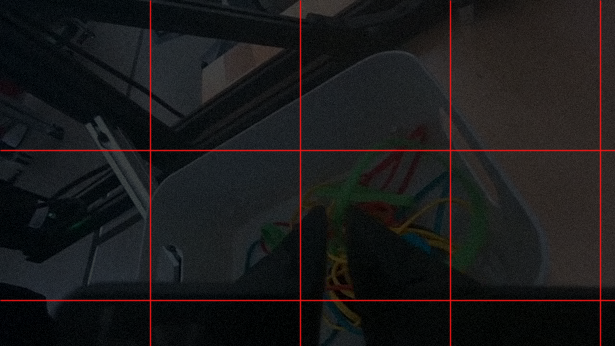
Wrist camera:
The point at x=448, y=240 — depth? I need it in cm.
Roughly 16.4 cm.
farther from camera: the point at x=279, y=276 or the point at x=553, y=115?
The point at x=553, y=115 is the farther one.
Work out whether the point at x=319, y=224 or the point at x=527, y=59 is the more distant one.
That's the point at x=527, y=59.
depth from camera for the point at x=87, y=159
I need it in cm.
Its depth is about 270.5 cm.
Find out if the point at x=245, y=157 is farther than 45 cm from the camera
No
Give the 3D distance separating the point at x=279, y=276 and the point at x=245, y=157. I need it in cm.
Around 15.9 cm, point to point.
